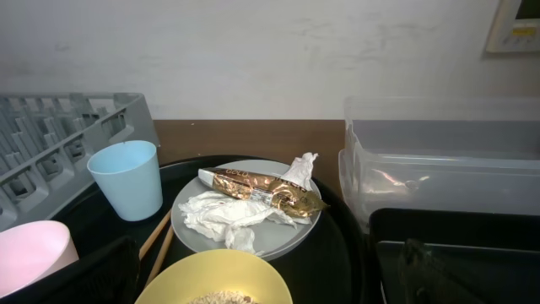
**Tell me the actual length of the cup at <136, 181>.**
10.3cm

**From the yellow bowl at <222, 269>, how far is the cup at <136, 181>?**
14.8cm

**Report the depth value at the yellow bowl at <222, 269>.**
25.2cm

